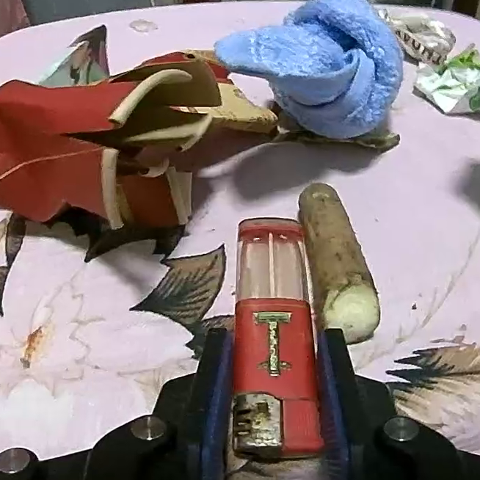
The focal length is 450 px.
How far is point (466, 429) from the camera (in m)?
0.116
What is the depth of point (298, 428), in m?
0.106
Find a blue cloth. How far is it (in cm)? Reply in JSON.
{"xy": [327, 71], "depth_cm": 15.7}
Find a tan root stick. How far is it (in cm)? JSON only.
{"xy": [338, 258], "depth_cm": 13.8}
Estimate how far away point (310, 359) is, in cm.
11.8
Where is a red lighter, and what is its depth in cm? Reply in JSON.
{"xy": [274, 313], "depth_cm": 12.6}
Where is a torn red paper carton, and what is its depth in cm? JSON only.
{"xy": [63, 152], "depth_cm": 12.6}
